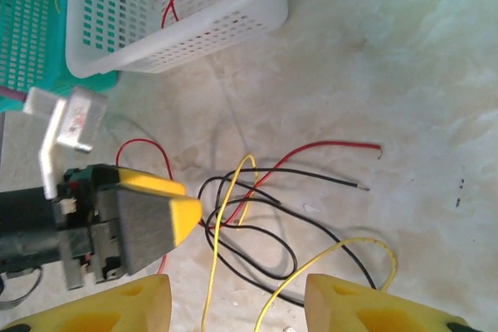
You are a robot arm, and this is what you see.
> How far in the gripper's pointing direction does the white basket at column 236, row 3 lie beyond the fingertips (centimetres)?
roughly 19.8 centimetres
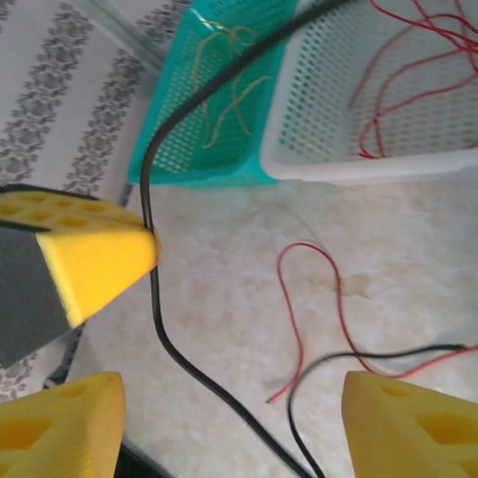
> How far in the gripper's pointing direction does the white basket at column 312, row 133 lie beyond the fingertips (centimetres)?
roughly 40.6 centimetres
